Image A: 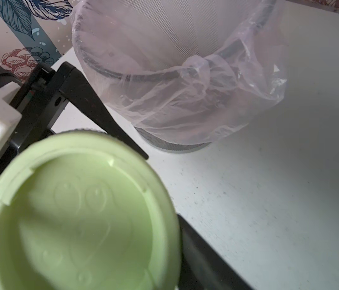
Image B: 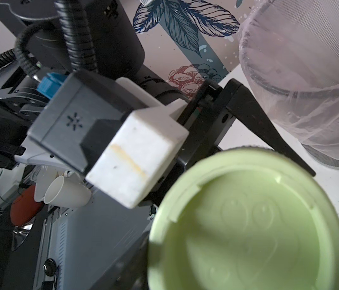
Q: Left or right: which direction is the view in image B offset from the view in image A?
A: Left.
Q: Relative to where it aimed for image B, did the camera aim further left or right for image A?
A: Right.
